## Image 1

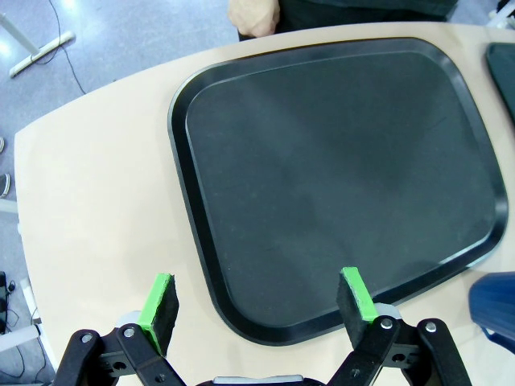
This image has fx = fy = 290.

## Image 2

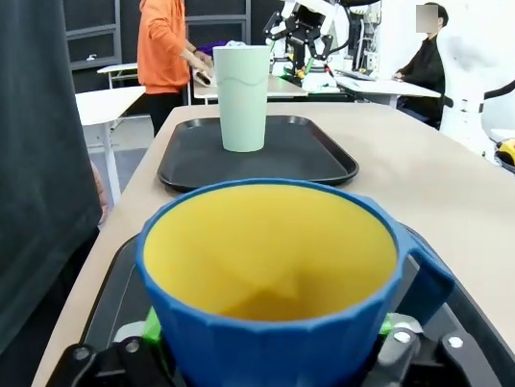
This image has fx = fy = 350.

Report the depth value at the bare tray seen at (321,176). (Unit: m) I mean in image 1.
~0.258 meters
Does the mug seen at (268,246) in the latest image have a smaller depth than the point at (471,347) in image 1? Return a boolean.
true
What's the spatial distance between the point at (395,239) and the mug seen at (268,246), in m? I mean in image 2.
~0.054 meters
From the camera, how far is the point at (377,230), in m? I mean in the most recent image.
~0.105 meters
